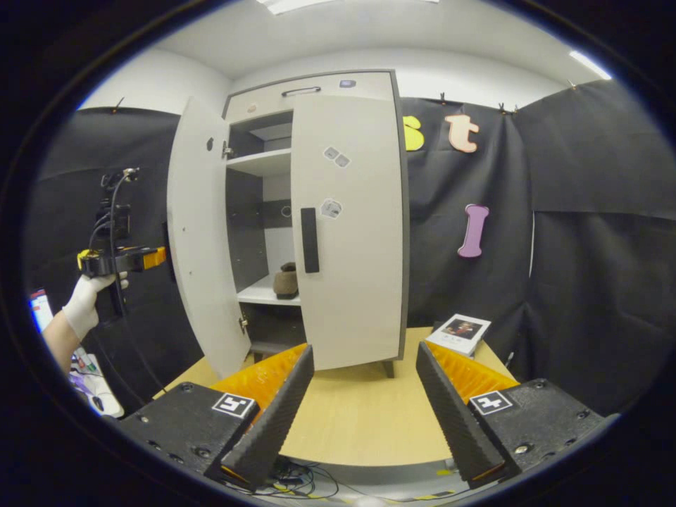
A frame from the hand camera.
Which is closest to the camera between pixel 320,327 and pixel 491,343?
pixel 320,327
Under 0.53 m from the camera, pixel 455,192?
no
Depth reading at pixel 389,270, in meters? A rough figure will do.
0.53 m
